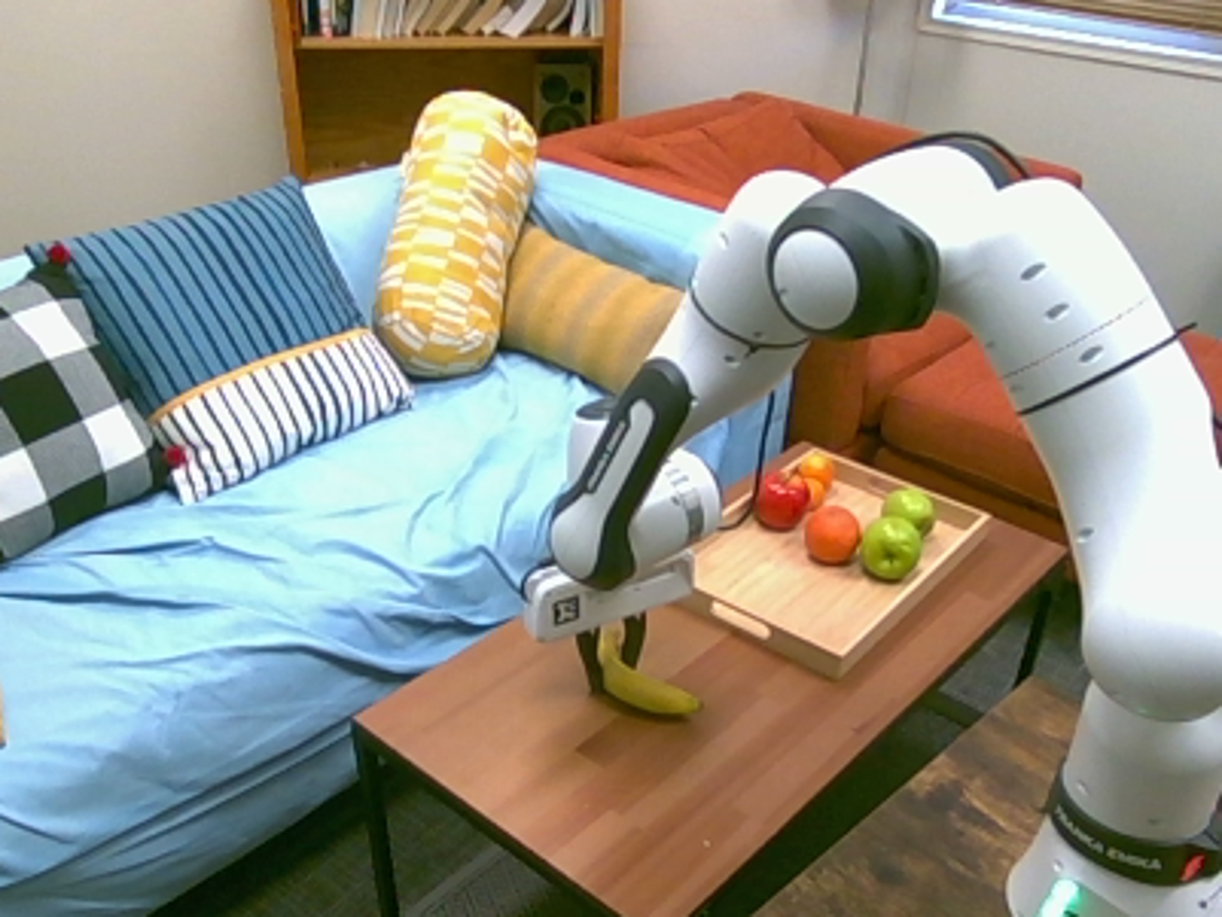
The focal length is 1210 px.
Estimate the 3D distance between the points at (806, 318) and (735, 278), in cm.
6.4
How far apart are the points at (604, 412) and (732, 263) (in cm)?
27.5
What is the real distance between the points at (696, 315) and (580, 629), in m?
0.429
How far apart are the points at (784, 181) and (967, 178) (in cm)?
13.8
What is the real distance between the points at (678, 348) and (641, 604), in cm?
39.6
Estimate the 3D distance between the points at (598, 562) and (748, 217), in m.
0.336
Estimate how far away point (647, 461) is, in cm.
103.1
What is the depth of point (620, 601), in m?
1.312
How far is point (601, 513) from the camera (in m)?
1.084
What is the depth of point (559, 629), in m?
1.290
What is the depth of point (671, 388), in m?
0.993
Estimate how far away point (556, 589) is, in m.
1.262
